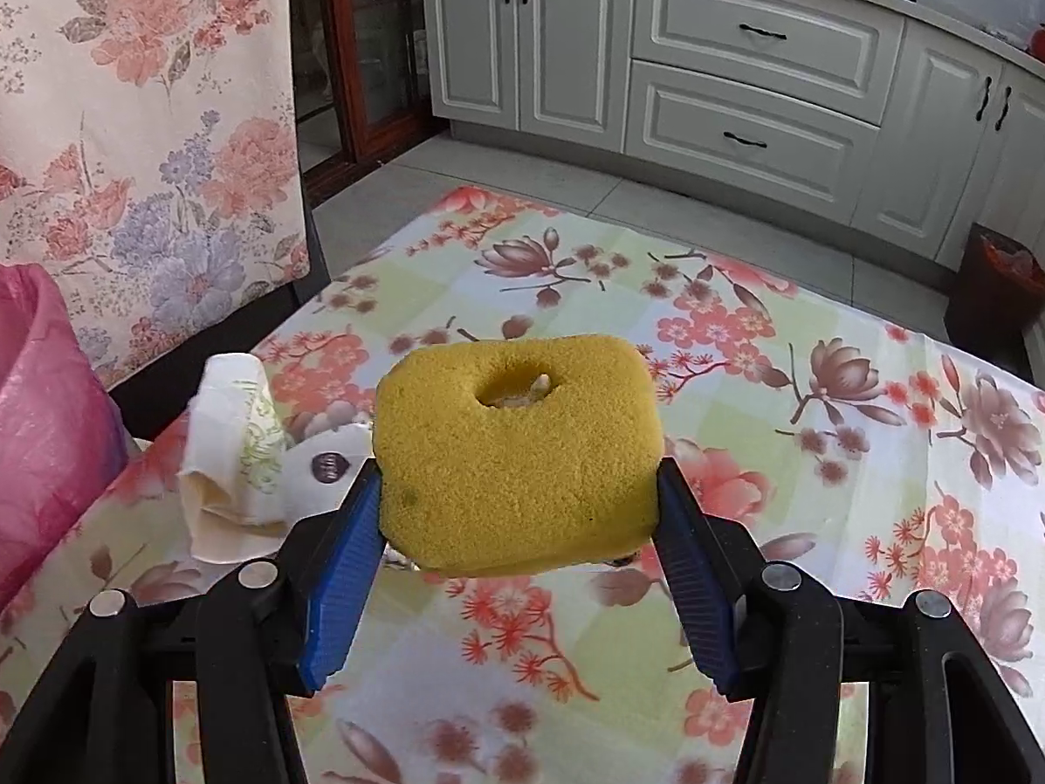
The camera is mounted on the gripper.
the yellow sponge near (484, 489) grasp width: 6.1 cm
